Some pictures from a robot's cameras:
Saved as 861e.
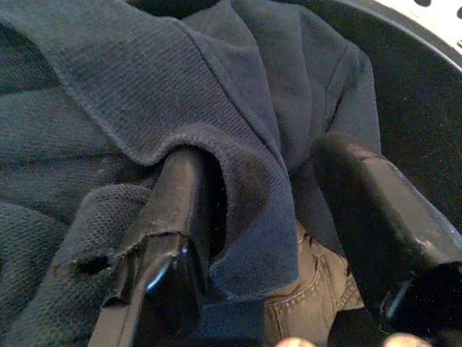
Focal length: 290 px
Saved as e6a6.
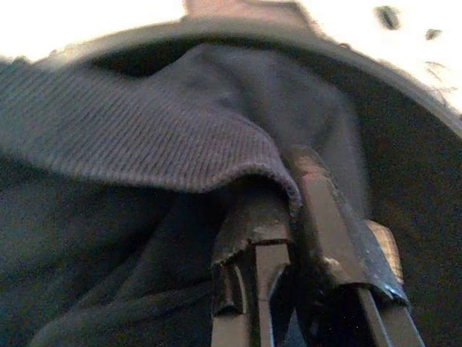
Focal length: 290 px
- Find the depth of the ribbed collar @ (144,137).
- 6.1 centimetres
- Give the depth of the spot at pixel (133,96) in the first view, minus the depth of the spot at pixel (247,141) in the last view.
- 2.3 centimetres
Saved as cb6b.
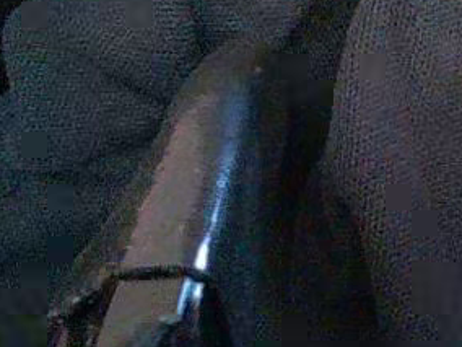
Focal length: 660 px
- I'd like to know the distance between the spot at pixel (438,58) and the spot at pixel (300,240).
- 3.3 centimetres
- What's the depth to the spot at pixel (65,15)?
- 10.4 centimetres
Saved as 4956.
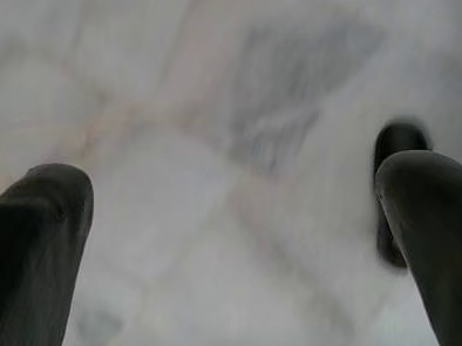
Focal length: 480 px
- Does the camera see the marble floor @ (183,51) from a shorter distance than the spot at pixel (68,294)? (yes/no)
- No
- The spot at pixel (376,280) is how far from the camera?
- 64.0 centimetres
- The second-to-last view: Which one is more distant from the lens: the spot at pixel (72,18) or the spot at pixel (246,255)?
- The spot at pixel (72,18)
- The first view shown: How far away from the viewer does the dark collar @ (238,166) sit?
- 8.3 centimetres
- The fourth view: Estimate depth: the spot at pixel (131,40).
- 68.5 centimetres
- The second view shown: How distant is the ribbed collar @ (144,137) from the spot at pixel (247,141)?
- 2.2 centimetres
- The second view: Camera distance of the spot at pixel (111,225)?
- 8.2 centimetres
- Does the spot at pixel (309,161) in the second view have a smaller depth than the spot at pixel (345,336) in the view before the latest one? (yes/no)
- Yes
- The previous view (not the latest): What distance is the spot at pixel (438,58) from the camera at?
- 9.0 centimetres
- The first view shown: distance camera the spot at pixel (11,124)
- 8.4 centimetres
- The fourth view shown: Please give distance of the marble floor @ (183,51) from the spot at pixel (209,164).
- 16.6 centimetres
